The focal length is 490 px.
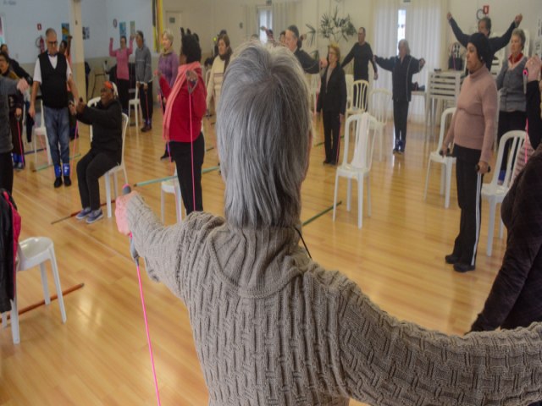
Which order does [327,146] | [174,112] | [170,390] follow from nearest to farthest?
[170,390], [174,112], [327,146]

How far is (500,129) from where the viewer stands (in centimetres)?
561

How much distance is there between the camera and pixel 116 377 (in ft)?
8.43

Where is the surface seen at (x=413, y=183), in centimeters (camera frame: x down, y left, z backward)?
(-23, -166, -575)

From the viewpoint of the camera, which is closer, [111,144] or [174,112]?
[174,112]

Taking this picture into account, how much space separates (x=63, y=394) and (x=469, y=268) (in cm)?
280

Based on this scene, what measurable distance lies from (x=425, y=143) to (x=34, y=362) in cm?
662

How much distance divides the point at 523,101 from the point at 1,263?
506cm

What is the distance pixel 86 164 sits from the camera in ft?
15.4

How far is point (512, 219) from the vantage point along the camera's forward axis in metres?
1.57

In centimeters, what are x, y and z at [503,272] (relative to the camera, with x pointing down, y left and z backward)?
(22, -74, -157)

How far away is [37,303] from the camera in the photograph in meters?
3.28

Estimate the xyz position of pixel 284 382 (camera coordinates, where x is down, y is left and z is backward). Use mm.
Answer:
(306, -22, -839)

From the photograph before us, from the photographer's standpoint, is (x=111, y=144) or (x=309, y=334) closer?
(x=309, y=334)

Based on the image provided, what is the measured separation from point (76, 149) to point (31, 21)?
209 inches

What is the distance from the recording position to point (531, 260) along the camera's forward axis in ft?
4.97

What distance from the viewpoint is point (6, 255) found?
106 inches

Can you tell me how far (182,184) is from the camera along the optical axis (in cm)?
411

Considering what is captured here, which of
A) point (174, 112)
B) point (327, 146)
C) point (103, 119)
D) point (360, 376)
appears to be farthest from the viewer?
point (327, 146)

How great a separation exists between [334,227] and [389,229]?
50 cm

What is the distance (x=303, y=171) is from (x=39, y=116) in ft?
33.4

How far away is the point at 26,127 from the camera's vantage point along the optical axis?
7.64m

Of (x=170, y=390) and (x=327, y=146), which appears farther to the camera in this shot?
(x=327, y=146)
